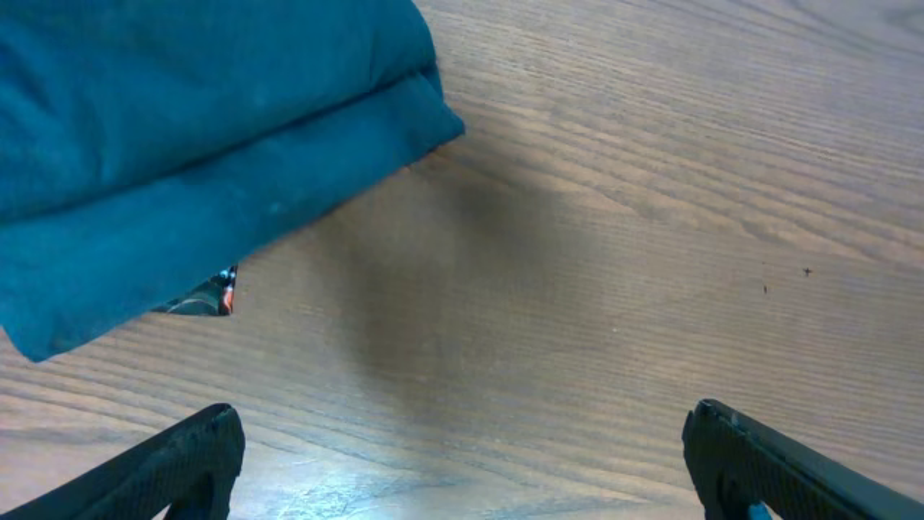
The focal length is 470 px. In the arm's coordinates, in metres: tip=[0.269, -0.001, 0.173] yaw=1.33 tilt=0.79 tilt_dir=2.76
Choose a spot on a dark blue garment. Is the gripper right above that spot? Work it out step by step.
Dark blue garment: pixel (207, 116)
Where the gripper would land: (417, 422)
Error right in the image ≈ -0.100 m
Error up in the image ≈ 0.123 m
Image right, in the arm's axes = (cos(yaw), sin(yaw)) = (cos(1.33), sin(1.33)) = (0.238, 0.971)
Image up, in the arm's axes = (-sin(yaw), cos(yaw)) = (-0.971, 0.238)
Move = error right · image right + error up · image up = -0.100 · (0.238, 0.971) + 0.123 · (-0.971, 0.238) = (-0.143, -0.068) m
New position = tip + move = (0.269, -0.001) + (-0.143, -0.068) = (0.126, -0.069) m
Distance to move = √((-0.143)² + (-0.068)²) = 0.158 m
Lined up (within 0.02 m)? 0.158 ≥ 0.02, so no
